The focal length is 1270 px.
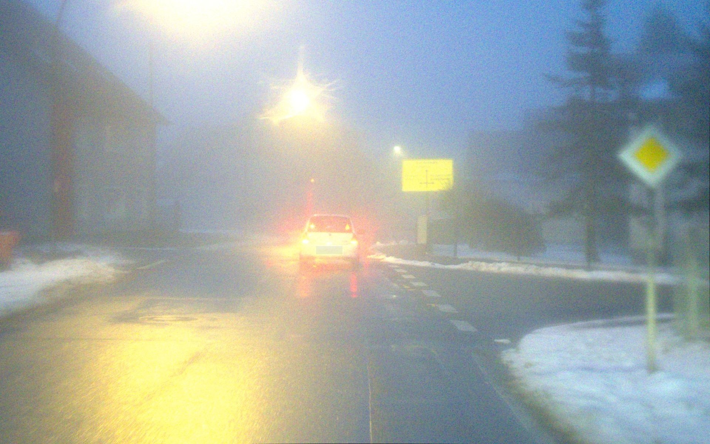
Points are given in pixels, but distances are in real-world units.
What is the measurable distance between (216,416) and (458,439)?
6.14 feet

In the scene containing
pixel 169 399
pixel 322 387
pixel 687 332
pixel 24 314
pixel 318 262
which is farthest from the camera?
pixel 318 262

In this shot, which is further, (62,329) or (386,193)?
(386,193)

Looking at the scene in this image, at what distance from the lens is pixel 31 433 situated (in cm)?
849

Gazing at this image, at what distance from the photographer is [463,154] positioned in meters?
67.7

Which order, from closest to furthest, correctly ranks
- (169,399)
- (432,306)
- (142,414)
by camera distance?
1. (142,414)
2. (169,399)
3. (432,306)

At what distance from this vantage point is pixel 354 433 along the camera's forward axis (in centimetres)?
867

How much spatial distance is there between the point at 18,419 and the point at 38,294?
12.2 meters

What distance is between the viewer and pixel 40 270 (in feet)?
84.8

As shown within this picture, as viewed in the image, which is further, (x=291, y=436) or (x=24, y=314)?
(x=24, y=314)

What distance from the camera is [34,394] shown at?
33.8ft

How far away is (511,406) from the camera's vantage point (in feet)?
33.5

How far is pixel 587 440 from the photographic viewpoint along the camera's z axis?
836cm

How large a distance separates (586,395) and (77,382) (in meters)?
4.31

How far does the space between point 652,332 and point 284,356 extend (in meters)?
5.04

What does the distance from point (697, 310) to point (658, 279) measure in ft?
63.5

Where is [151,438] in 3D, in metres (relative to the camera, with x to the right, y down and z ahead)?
(-1.34, 1.45, 8.39)

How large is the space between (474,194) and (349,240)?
35.9 meters

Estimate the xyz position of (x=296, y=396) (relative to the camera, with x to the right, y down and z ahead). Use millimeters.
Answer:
(-450, 1429, 10179)

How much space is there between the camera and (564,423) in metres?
9.01

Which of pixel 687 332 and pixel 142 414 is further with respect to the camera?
pixel 687 332

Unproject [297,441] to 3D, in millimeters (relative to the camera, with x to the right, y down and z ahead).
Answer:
(-358, 1454, 8285)

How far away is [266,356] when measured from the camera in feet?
43.9
